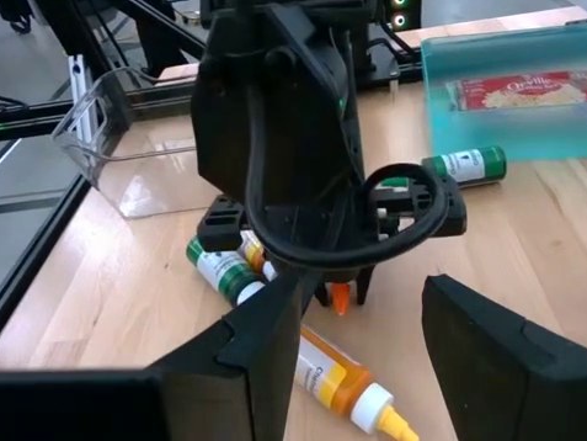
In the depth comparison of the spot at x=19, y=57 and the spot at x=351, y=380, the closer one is the spot at x=351, y=380.
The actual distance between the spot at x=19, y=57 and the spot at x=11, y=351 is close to four thousand one hundred seventy-one millimetres.
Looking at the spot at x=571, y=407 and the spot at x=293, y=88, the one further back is the spot at x=293, y=88.
